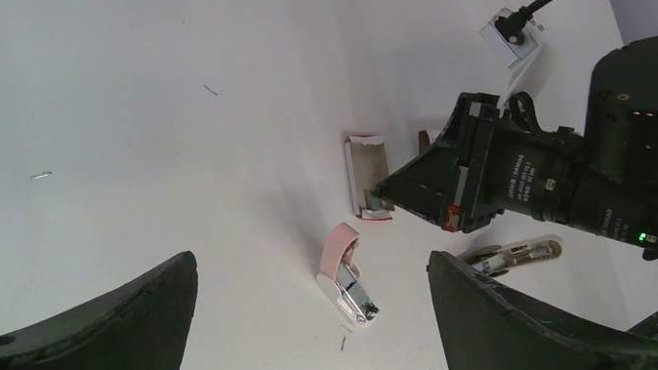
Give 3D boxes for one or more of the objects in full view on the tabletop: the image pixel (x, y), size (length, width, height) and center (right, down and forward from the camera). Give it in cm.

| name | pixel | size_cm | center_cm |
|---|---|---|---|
| pink stapler | [338, 277] | [8.8, 3.0, 6.9] | [1.7, 7.2, 32.1] |

